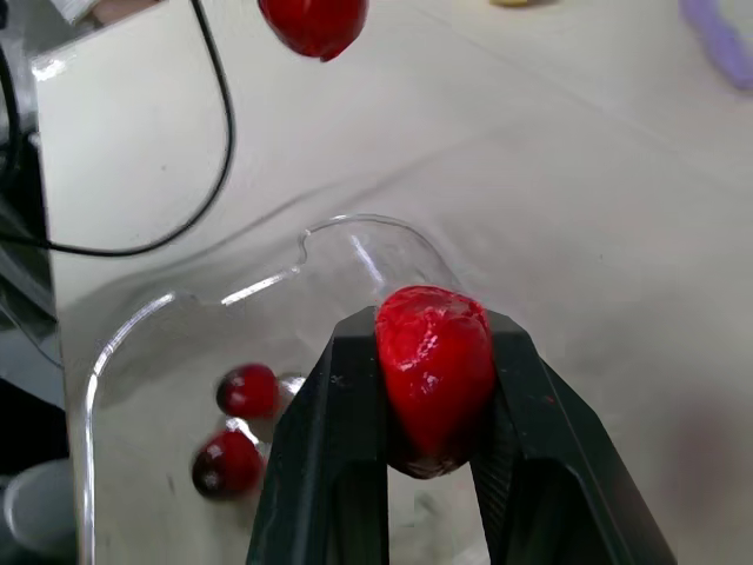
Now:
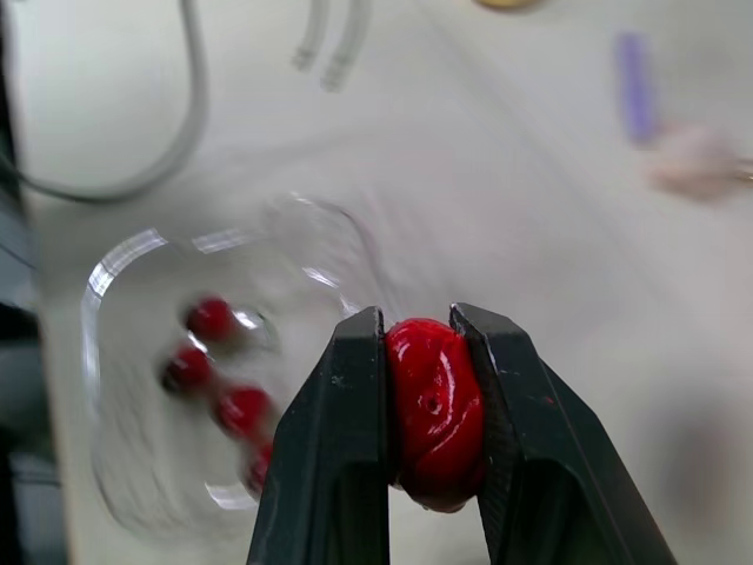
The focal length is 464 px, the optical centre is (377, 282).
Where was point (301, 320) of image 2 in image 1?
hidden
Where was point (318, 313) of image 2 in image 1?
hidden
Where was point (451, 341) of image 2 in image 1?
on the gripper
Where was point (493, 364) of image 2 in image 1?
on the gripper
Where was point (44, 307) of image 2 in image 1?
[67, 415]
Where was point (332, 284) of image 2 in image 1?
hidden
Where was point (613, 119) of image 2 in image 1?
[705, 71]
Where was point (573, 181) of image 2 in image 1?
[677, 149]
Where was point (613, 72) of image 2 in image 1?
[686, 25]
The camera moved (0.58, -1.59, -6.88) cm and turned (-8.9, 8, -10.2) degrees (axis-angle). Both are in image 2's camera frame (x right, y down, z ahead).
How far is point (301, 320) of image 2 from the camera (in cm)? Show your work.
In image 1: hidden, so can't triangulate
Estimated depth ≈ 30.3 cm
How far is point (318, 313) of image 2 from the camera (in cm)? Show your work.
In image 1: hidden, so can't triangulate
Estimated depth ≈ 30.5 cm
